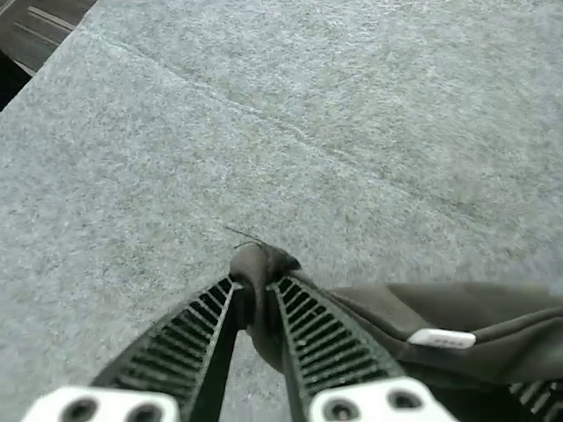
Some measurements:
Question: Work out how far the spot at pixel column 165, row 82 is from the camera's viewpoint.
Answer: 31.2 cm.

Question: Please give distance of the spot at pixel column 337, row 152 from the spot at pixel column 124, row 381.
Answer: 20.1 cm.

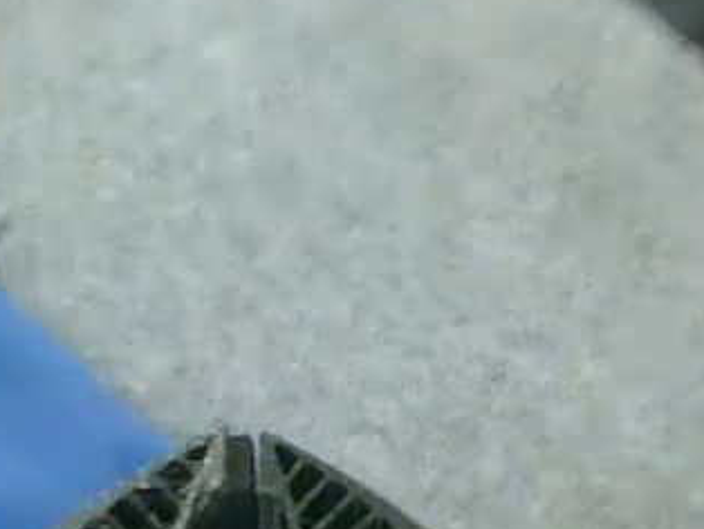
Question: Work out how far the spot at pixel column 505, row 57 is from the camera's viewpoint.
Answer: 35.4 cm.

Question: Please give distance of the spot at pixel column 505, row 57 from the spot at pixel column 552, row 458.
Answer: 13.7 cm.

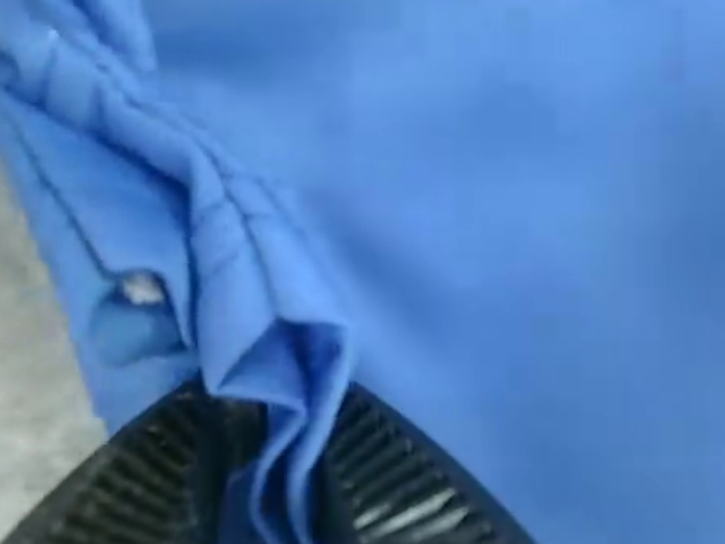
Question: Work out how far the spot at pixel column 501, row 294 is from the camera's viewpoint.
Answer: 12.7 cm.

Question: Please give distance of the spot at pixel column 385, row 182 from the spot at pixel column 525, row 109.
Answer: 2.4 cm.

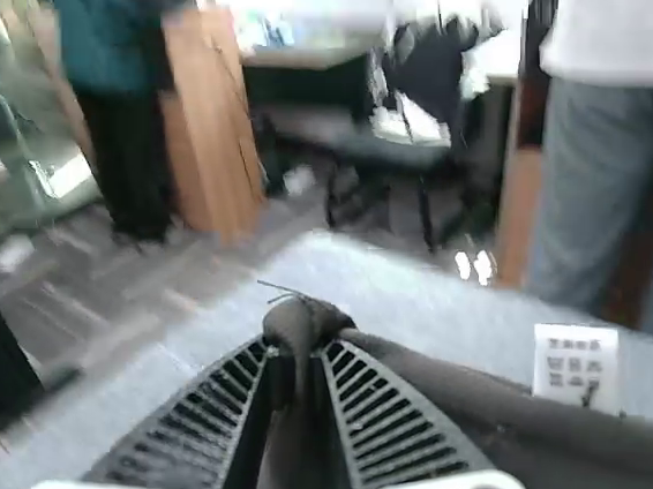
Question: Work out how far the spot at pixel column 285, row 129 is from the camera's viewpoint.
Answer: 241.4 cm.

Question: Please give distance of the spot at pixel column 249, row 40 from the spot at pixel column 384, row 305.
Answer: 195.4 cm.

